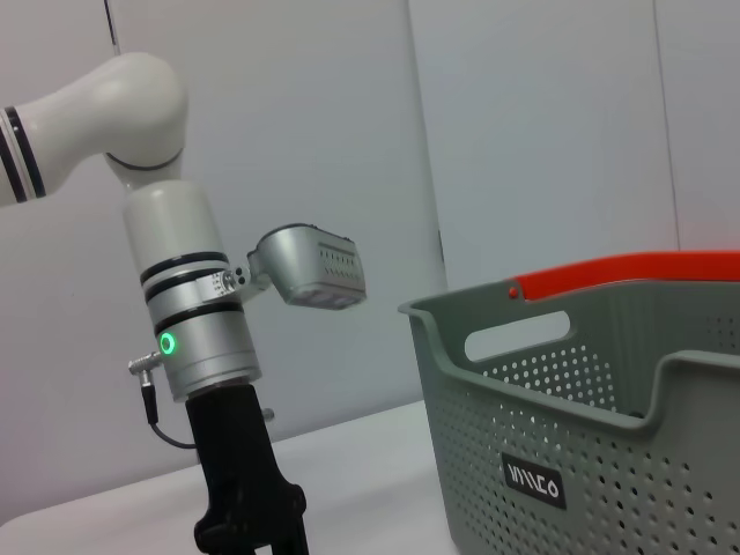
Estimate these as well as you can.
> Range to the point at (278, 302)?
91.9 cm
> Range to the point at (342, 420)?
94.9 cm
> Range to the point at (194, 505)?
72.8 cm
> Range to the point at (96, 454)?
85.9 cm
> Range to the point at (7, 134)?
45.7 cm
